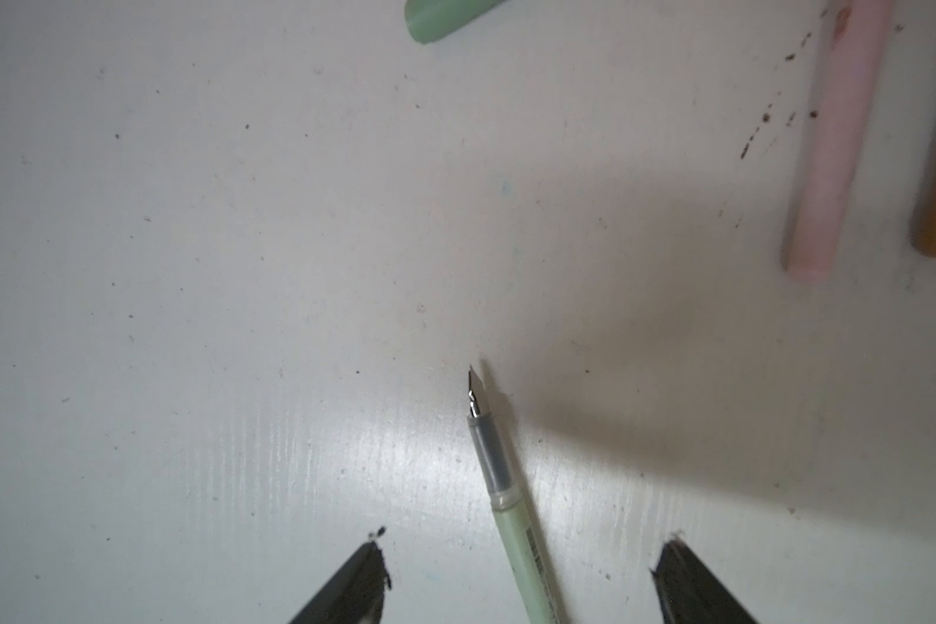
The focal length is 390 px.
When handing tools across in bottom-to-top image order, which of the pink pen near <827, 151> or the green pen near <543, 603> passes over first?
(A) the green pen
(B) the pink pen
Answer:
(A)
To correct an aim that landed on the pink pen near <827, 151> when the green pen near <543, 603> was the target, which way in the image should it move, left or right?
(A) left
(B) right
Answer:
(A)
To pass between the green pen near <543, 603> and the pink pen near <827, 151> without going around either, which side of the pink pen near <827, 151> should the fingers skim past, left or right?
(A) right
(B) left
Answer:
(B)
